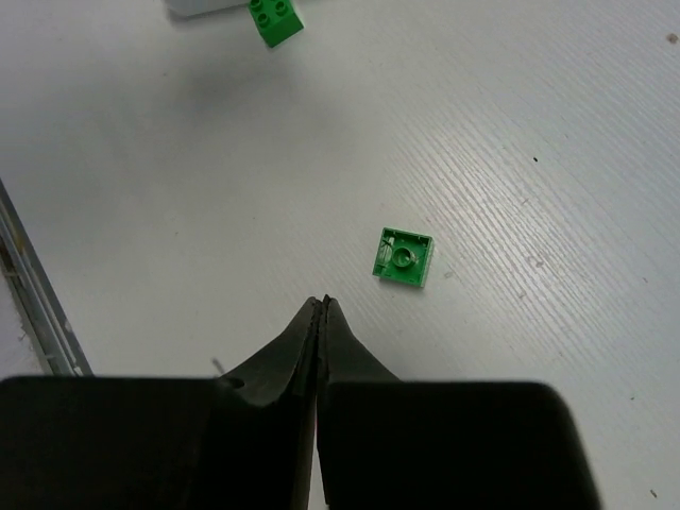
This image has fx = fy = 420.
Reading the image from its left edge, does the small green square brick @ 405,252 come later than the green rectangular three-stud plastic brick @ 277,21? yes
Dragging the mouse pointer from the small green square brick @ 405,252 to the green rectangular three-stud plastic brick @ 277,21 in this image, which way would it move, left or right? left
